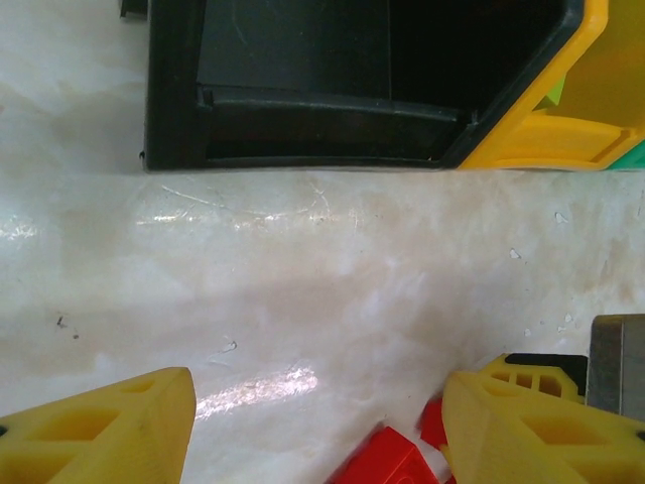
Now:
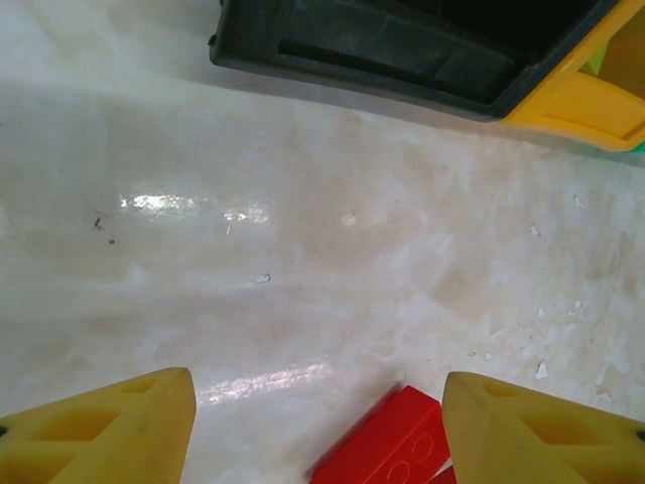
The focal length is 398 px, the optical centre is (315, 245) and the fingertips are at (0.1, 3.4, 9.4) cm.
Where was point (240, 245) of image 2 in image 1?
[203, 319]
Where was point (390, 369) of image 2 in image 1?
[369, 411]
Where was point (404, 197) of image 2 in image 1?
[369, 245]
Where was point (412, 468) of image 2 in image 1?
out of view
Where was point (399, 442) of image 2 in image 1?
[383, 481]
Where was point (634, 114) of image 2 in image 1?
[599, 139]
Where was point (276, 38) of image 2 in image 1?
[202, 147]
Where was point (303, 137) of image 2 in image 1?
[256, 207]
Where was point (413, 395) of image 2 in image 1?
[393, 436]
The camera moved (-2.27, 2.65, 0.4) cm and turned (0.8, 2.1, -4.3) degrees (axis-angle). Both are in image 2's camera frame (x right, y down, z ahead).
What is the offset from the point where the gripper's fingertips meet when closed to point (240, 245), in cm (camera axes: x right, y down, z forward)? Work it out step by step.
In image 1: (203, 319)
Lens distortion: small
Corrected for the turn = (203, 319) rotated by (-0.8, -2.1, 4.3) degrees = (181, 316)
Shift in y = 316 − 245 = 71 px
Pixels from centre = 316 − 245 = 71 px
Depth = (focal length × move down − pixels from centre × move ahead) / shift = (398 × 2.65 − 71 × 0.4) / 71 = (1054.7 − 28.4) / 71 = 1026.3 / 71 = 14.5 cm
Right of the camera = (x − centre x) × depth / focal length = (240 − 315) × 14.5 / 398 = -2.7 cm
Down from the camera = (y − centre y) × depth / focal length = (245 − 245) × 14.5 / 398 = 0.0 cm
From the fingertips = (right, down, depth) − fingertips = (-2.7, 0.0, 14.5) − (0.1, 3.4, 9.4) = (-2.8, -3.4, 5.1) cm
Between the fingers? no
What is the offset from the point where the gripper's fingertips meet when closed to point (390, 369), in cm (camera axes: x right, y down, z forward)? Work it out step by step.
In image 1: (369, 411)
Lens distortion: small
Corrected for the turn = (369, 411) rotated by (-0.8, -2.1, 4.3) degrees = (342, 420)
Shift in y = 420 − 369 = 51 px
Pixels from centre = 420 − 245 = 175 px
Depth = (focal length × move down − pixels from centre × move ahead) / shift = (398 × 2.65 − 175 × 0.4) / 51 = (1054.7 − 70) / 51 = 984.7 / 51 = 19.3 cm
Right of the camera = (x − centre x) × depth / focal length = (390 − 315) × 19.3 / 398 = 3.6 cm
Down from the camera = (y − centre y) × depth / focal length = (369 − 245) × 19.3 / 398 = 6.0 cm
From the fingertips = (right, down, depth) − fingertips = (3.6, 6.0, 19.3) − (0.1, 3.4, 9.4) = (3.5, 2.6, 9.9) cm
Between the fingers? no
